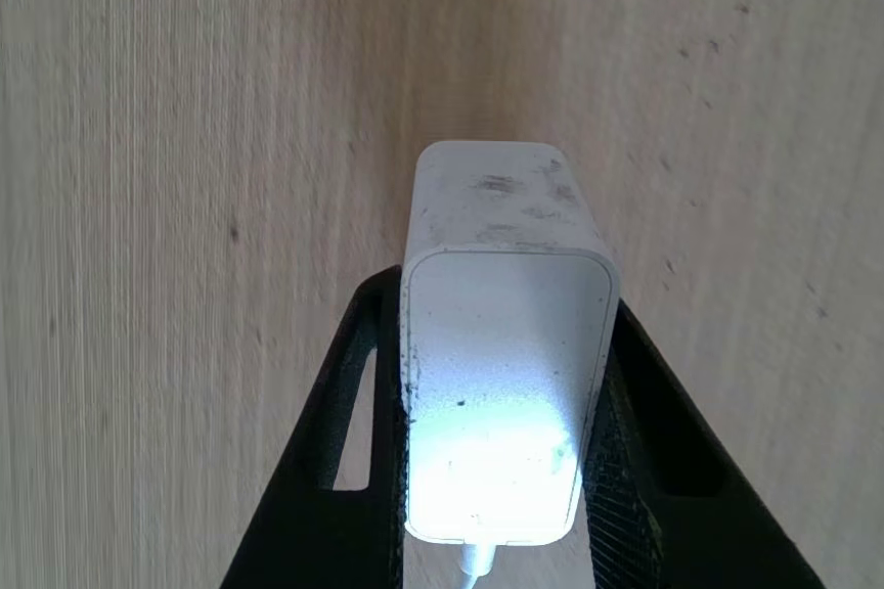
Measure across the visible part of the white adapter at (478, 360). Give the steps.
Actual size ≈ 2.9 cm
Edge pixels: (401, 358), (603, 364)
Size in pixels = sqrt((603 - 401)^2 + (364 - 358)^2) = 202 px
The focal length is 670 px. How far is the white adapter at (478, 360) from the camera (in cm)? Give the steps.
Distance = focal length * actual size / size in pixels = 670 * 2.9 / 202 = 9.6 cm
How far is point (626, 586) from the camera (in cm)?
8.4
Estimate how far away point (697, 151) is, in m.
0.169
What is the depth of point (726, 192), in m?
0.171
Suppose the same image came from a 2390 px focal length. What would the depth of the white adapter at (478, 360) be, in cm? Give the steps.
Distance = focal length * actual size / size in pixels = 2390 * 2.9 / 202 = 34.3 cm
